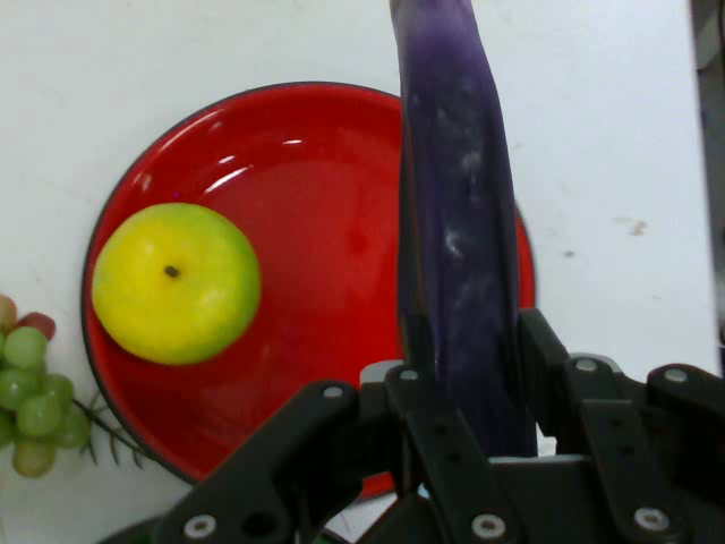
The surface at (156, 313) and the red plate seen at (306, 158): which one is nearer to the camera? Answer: The surface at (156, 313)
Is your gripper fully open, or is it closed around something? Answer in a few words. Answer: Closed around something
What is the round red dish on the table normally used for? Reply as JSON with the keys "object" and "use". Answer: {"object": "red dish", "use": "holding or serving food"}
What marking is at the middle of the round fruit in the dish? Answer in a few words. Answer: A small dark brown spot
